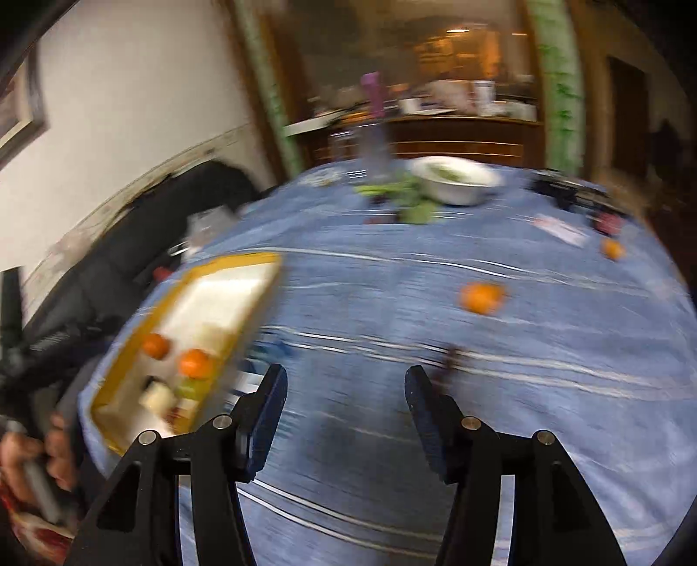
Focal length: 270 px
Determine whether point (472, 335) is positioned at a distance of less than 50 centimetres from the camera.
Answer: Yep
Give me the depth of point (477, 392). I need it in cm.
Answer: It's roughly 18.5 centimetres from the lens.
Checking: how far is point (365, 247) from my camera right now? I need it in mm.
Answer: Point (365, 247) sits about 358 millimetres away.
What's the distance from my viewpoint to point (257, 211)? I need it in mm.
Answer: Somewhere near 569 millimetres.
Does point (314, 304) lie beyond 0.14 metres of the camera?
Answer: Yep
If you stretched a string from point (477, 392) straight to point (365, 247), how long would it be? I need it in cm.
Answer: I'd say 23.8 centimetres.
